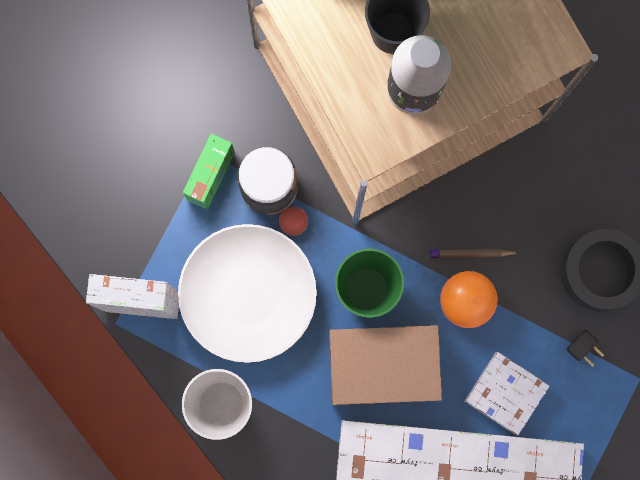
> What's the camera depth reading for the marker at 470,253? In m, please.
Depth: 2.00 m.
> depth from camera for the box at 385,365
In m, please.
Roughly 1.92 m.
> Guess how far the cup at 395,21 is from the lens. In m, please.
The camera is 1.66 m from the cup at 395,21.
> If you measured straight from the marker at 470,253 to the charger at 583,346 with a ruler, what would you get? In m, please.
About 0.20 m, straight-line.
